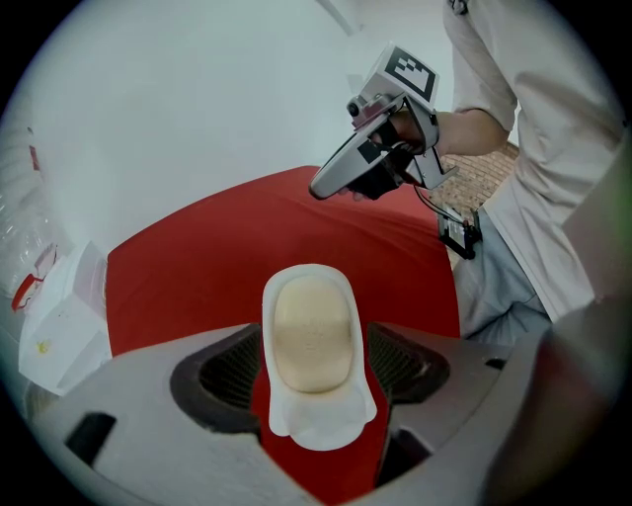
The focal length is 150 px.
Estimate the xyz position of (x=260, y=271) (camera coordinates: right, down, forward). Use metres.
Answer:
(-0.090, 0.029, 0.227)

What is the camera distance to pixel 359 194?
0.567ft

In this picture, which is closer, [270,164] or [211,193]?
[211,193]

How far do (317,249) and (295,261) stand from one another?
0.047 meters

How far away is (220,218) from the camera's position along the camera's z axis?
14.22 inches

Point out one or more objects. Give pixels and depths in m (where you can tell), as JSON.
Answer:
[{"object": "red table", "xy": [189, 272], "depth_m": 0.215}, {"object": "white soap dish", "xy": [321, 428]}]

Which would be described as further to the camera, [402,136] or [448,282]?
[448,282]

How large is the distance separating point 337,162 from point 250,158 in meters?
0.672

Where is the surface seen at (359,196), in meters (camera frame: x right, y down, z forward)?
(0.054, -0.071, 0.176)

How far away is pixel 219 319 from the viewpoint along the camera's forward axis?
0.162m

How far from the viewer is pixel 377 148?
0.118 metres

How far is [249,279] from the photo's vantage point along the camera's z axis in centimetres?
21.4

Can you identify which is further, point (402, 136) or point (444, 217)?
point (444, 217)

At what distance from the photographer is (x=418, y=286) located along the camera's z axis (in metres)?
0.204

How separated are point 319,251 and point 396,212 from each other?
0.879 ft

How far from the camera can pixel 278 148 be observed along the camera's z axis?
2.244 ft

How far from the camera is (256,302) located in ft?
0.609

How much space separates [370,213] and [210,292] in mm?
385
